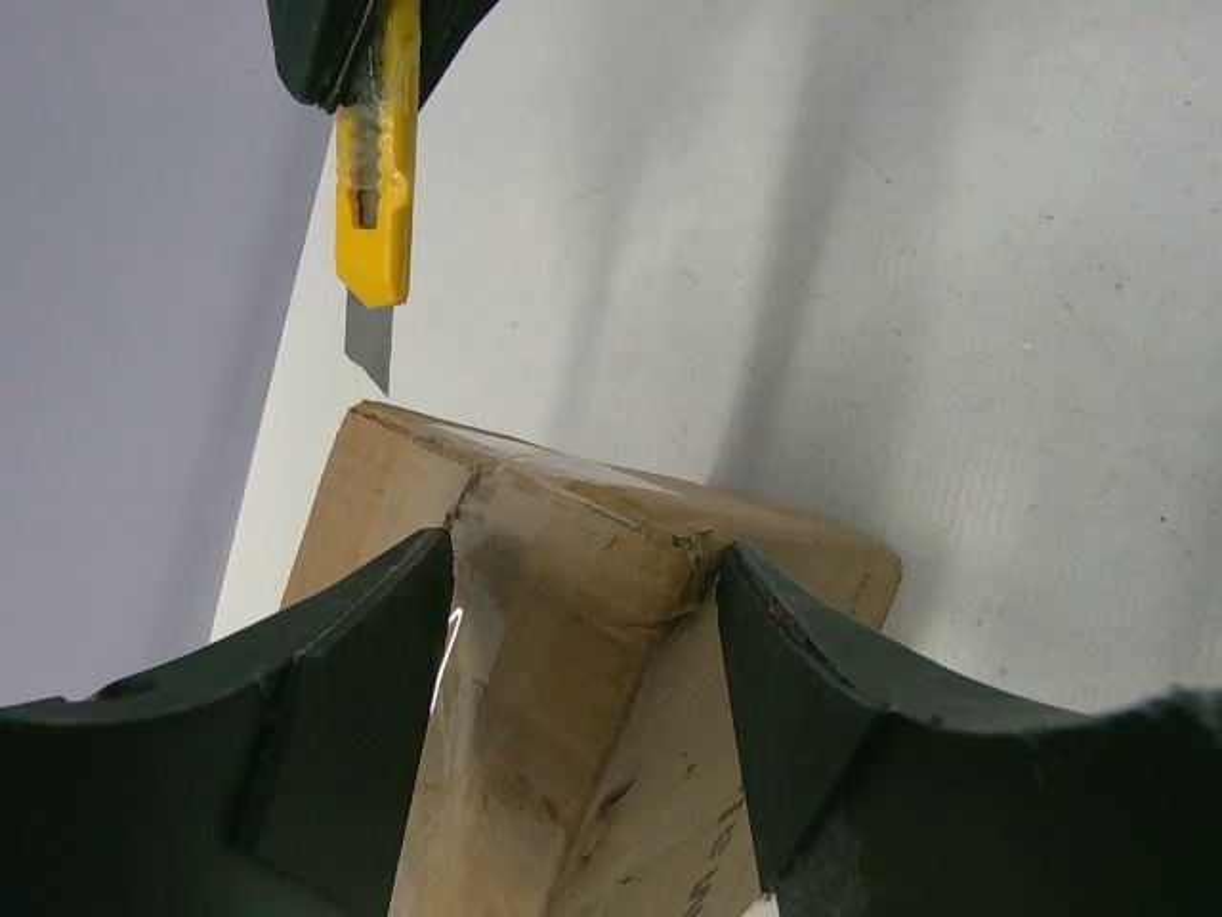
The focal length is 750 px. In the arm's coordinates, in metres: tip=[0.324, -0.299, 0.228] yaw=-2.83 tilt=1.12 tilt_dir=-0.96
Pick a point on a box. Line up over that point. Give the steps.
Box: at (573, 553)
Spot straight below the gripper: (581, 553)
Gap right in the image ≈ -0.001 m
Gap up in the image ≈ 0.000 m
Image right, in the arm's axes = (cos(yaw), sin(yaw)) = (cos(-2.83), sin(-2.83)) = (-0.952, -0.307)
Image up, in the arm's axes = (-sin(yaw), cos(yaw)) = (0.307, -0.952)
Move = gap right × image right + gap up × image up = -0.001 × (-0.952, -0.307) + 0.000 × (0.307, -0.952) = (0.001, 0.000) m
Goal = tip + move = (0.324, -0.299) + (0.001, 0.000) = (0.325, -0.299) m
Length of the move = √(0.001² + 0.000²) = 0.001 m
Already lined up (within 0.02 m)? 0.001 < 0.02, so yes
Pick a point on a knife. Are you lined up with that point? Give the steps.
Knife: at (377, 163)
Spot straight below the gripper: (581, 553)
Gap right in the image ≈ -0.037 m
Gap up in the image ≈ 0.081 m
Image right, in the arm's axes = (cos(yaw), sin(yaw)) = (cos(-2.83), sin(-2.83)) = (-0.952, -0.307)
Image up, in the arm's axes = (-sin(yaw), cos(yaw)) = (0.307, -0.952)
Move = gap right × image right + gap up × image up = -0.037 × (-0.952, -0.307) + 0.081 × (0.307, -0.952) = (0.060, -0.066) m
Goal = tip + move = (0.324, -0.299) + (0.060, -0.066) = (0.384, -0.365) m
Length of the move = √(0.060² + (-0.066)²) = 0.089 m
Lined up (within 0.02 m)? 0.089 ≥ 0.02, so no
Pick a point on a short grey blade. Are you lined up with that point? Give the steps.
Short grey blade: at (369, 339)
Spot straight below the gripper: (581, 553)
Gap right in the image ≈ -0.058 m
Gap up in the image ≈ 0.051 m
Image right, in the arm's axes = (cos(yaw), sin(yaw)) = (cos(-2.83), sin(-2.83)) = (-0.952, -0.307)
Image up, in the arm's axes = (-sin(yaw), cos(yaw)) = (0.307, -0.952)
Move = gap right × image right + gap up × image up = -0.058 × (-0.952, -0.307) + 0.051 × (0.307, -0.952) = (0.071, -0.031) m
Goal = tip + move = (0.324, -0.299) + (0.071, -0.031) = (0.395, -0.330) m
Length of the move = √(0.071² + (-0.031)²) = 0.077 m
Lined up (within 0.02 m)? 0.077 ≥ 0.02, so no
